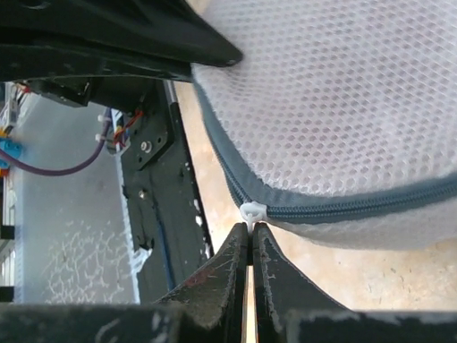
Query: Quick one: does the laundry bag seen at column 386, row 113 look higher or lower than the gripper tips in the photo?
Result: higher
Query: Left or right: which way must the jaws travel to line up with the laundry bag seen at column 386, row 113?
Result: right
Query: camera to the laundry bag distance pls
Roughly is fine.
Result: 15cm
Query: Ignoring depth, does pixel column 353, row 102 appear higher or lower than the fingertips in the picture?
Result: higher
